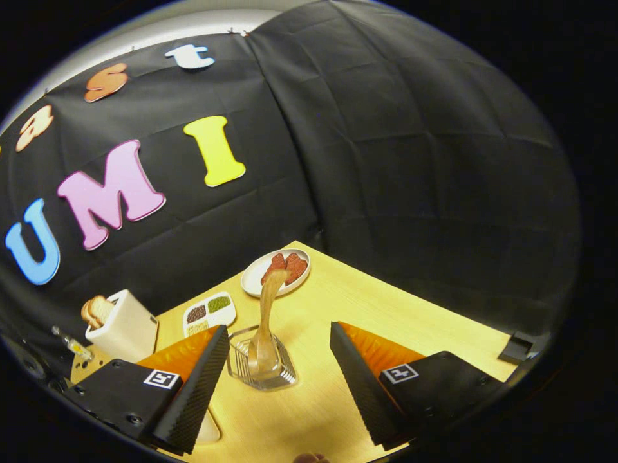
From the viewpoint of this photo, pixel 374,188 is 81 centimeters away.
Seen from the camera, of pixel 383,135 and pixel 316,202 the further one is pixel 316,202.
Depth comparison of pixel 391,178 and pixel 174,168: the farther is pixel 391,178.
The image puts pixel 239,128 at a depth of 72 centimeters.
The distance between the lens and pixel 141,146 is 48 centimeters.
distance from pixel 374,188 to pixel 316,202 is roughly 32 centimeters
